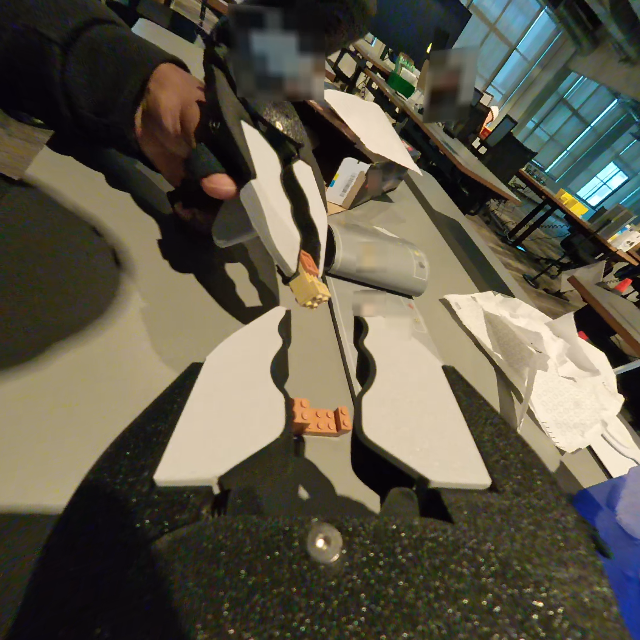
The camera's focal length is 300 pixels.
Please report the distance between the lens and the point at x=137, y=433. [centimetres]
Its depth is about 7.1 centimetres.
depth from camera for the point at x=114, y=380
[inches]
6.6 inches.
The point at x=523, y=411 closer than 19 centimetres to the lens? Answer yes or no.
no
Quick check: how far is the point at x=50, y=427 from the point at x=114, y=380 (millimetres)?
Roughly 34 millimetres.
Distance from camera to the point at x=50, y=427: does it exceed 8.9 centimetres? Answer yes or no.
yes
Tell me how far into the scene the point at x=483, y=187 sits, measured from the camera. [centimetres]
The camera is 260.2 centimetres from the point at x=483, y=187.
